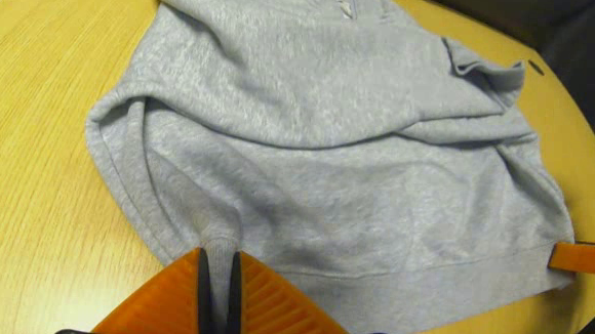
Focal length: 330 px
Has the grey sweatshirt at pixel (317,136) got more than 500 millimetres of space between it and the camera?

Nope

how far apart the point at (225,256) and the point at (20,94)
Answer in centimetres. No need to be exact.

About 20 centimetres

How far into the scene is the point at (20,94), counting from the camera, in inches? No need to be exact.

About 7 inches

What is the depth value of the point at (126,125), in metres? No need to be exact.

About 0.17 metres

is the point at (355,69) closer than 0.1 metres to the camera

Nope

